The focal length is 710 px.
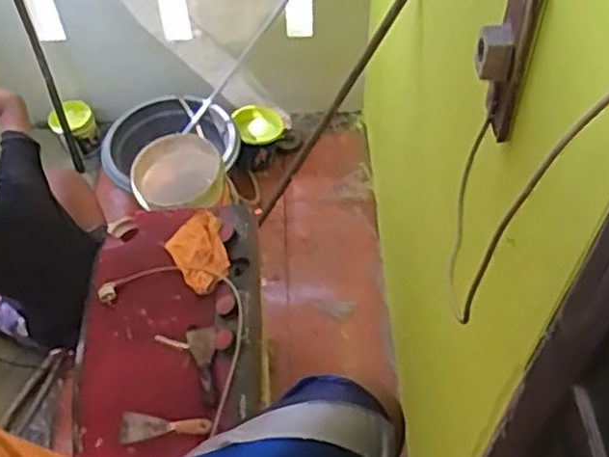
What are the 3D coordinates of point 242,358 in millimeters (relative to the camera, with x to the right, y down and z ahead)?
(-143, 298, 1653)

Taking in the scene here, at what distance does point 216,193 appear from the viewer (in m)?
2.367

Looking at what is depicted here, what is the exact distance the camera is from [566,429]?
39.60 inches

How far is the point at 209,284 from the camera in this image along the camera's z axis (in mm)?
1828

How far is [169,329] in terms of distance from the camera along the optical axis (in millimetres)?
1785

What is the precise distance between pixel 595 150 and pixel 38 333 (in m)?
1.775

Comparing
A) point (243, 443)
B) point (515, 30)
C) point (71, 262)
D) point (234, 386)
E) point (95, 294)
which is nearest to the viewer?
point (243, 443)

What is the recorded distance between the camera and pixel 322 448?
0.683 m

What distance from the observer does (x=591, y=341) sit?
858mm

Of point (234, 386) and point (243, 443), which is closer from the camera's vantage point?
point (243, 443)

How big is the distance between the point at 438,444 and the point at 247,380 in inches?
38.27

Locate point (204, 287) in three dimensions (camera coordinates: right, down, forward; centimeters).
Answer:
(-25.2, 15.0, 182.6)

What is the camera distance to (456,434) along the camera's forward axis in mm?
2302

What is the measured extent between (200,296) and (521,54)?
107.4cm

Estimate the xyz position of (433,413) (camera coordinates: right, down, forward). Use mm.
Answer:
(433, 622, 2389)

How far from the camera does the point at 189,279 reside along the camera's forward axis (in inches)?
72.41

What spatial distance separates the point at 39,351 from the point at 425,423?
129.6cm

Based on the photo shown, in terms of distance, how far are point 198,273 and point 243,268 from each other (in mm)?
116

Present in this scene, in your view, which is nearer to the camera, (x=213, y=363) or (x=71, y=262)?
(x=213, y=363)

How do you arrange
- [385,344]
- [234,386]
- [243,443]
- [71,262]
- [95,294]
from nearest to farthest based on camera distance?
1. [243,443]
2. [234,386]
3. [95,294]
4. [71,262]
5. [385,344]

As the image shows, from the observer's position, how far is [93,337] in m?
1.767

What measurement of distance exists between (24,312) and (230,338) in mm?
940

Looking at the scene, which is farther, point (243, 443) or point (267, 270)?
point (267, 270)
